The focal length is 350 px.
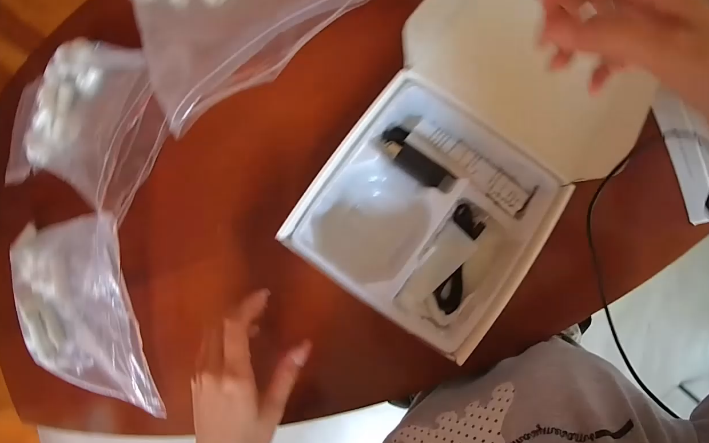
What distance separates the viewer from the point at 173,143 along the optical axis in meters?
0.345

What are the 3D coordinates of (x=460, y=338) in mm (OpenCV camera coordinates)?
(82, 95, 262)

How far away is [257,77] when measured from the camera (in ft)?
1.041

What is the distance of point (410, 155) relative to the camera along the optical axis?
0.306 metres

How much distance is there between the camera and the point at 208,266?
330 mm

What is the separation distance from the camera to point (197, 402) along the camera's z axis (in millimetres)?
216

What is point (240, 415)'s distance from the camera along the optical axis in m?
0.199

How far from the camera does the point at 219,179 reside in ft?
1.087

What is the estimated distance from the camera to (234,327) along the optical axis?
22.7cm

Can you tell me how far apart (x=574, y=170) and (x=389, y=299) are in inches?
7.28

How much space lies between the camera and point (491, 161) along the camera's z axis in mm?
295

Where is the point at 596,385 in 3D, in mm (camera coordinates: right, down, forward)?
(149, 111, 168)

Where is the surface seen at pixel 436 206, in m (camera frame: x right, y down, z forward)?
(0.063, -0.011, 0.267)
